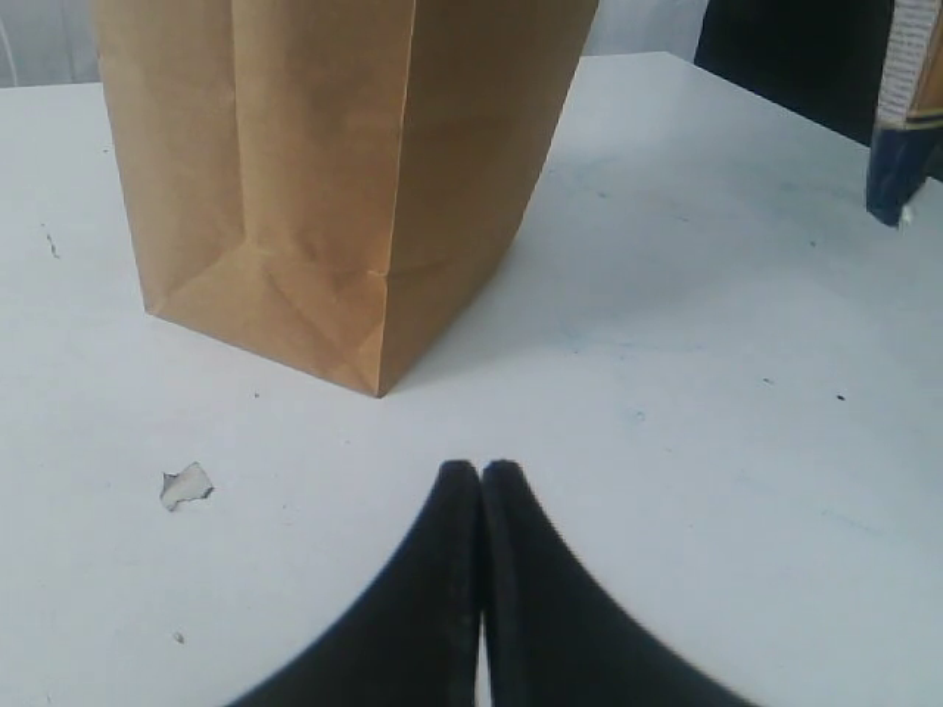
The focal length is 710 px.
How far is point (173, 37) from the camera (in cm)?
22.7
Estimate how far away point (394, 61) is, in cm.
20.6
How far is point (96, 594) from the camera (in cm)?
21.1
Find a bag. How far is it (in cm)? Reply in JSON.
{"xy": [326, 162], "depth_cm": 23.2}
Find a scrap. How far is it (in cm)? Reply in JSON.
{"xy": [186, 483], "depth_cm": 24.5}
